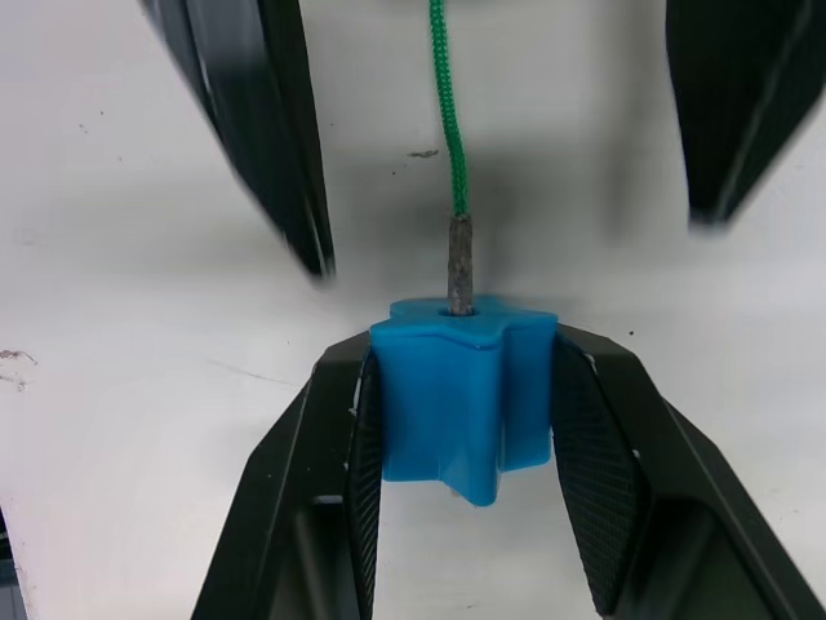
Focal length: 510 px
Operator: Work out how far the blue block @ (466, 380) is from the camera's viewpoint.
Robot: ~7.8 centimetres
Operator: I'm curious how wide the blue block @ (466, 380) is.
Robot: ~2.8 centimetres
